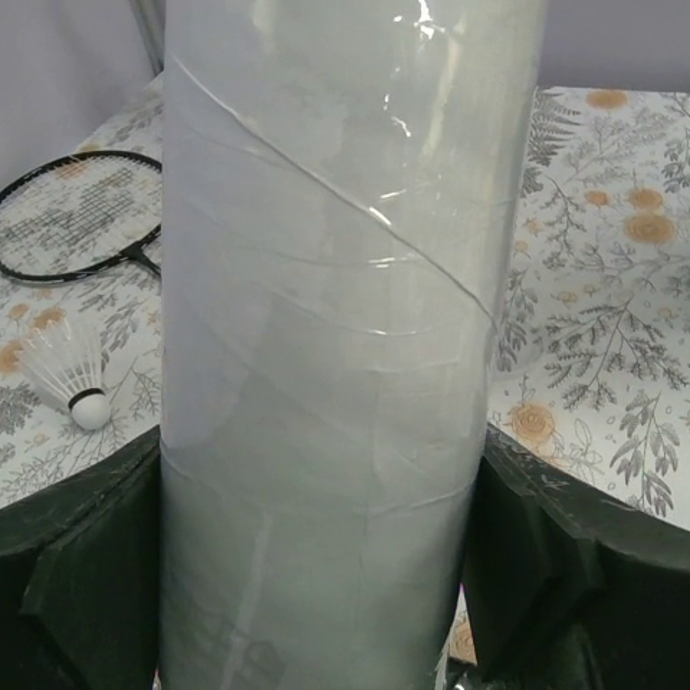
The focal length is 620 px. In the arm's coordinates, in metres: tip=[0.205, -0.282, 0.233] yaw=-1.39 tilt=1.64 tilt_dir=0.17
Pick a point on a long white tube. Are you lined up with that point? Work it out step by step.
Long white tube: at (351, 101)
Spot straight below the gripper: (326, 429)
Gap right in the picture ≈ 0.017 m
Gap up in the picture ≈ -0.013 m, after correcting for the viewing angle (in raw pixels, the point is above the landing spot)
Picture right, in the arm's axes = (cos(yaw), sin(yaw)) = (cos(-1.39), sin(-1.39)) = (0.180, -0.984)
Picture up, in the arm's axes = (-sin(yaw), cos(yaw)) = (0.984, 0.180)
Move = gap right · picture right + gap up · picture up = 0.017 · (0.180, -0.984) + (-0.013) · (0.984, 0.180) = (-0.010, -0.019) m
Target = tip + move = (0.205, -0.282) + (-0.010, -0.019) = (0.195, -0.301) m
Length of the move = √((-0.010)² + (-0.019)²) = 0.021 m
Lined up (within 0.02 m)? 0.021 ≥ 0.02, so no
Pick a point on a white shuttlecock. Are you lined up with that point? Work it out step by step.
White shuttlecock: at (63, 348)
Spot straight below the gripper: (326, 429)
Gap right in the picture ≈ -0.255 m
Gap up in the picture ≈ 0.263 m
Picture right, in the arm's axes = (cos(yaw), sin(yaw)) = (cos(-1.39), sin(-1.39)) = (0.180, -0.984)
Picture up, in the arm's axes = (-sin(yaw), cos(yaw)) = (0.984, 0.180)
Move = gap right · picture right + gap up · picture up = -0.255 · (0.180, -0.984) + 0.263 · (0.984, 0.180) = (0.213, 0.298) m
Target = tip + move = (0.205, -0.282) + (0.213, 0.298) = (0.418, 0.016) m
Length of the move = √(0.213² + 0.298²) = 0.366 m
Lined up (within 0.02 m)? 0.366 ≥ 0.02, so no
